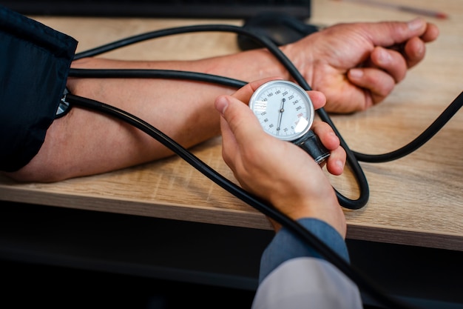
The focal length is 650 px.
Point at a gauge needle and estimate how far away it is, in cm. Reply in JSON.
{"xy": [280, 114], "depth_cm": 49.1}
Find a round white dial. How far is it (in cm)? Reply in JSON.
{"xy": [282, 109], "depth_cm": 49.2}
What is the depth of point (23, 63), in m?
0.485
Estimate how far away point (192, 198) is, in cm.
51.5
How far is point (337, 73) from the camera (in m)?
0.592
